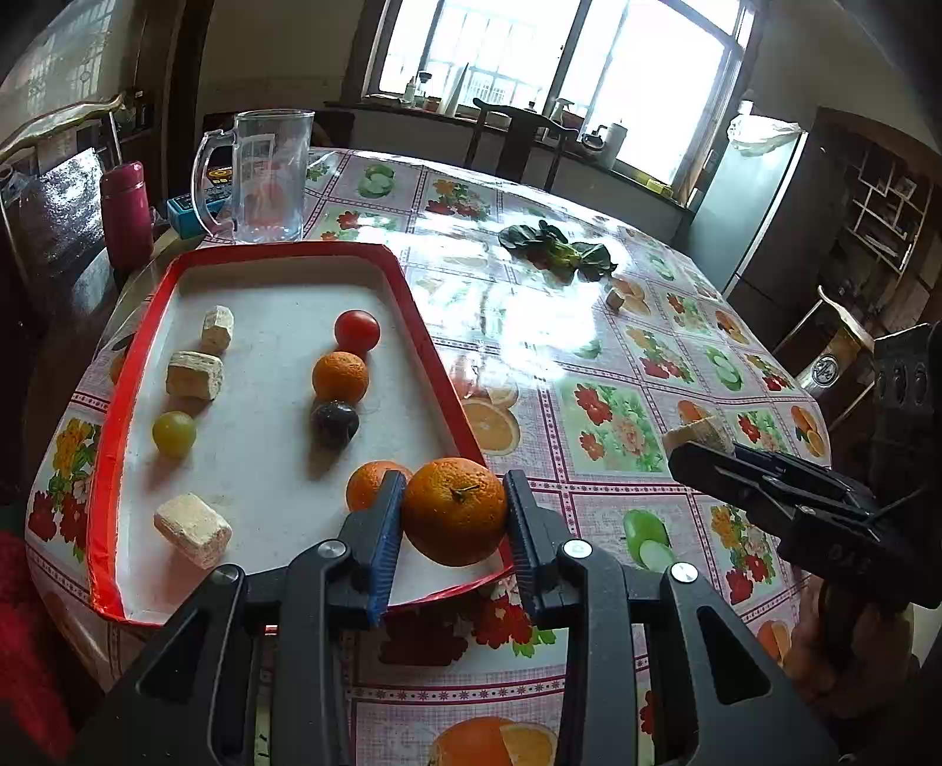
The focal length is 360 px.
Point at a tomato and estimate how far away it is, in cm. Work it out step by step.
Pixel: (354, 328)
Edges: (335, 324), (379, 339)
Span in the image = √((379 − 335)² + (339 − 324)²) = 46 px
Physical span ≈ 3.3 cm
Distance = focal length × physical span ÷ span in the image = 360 × 3.3 ÷ 46 = 25.8 cm
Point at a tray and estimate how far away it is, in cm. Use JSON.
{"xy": [253, 464], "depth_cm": 17.7}
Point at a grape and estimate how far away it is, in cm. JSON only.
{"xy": [175, 429], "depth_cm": 15.3}
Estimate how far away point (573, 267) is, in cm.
46.4
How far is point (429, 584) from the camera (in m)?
0.159
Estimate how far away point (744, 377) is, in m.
0.385
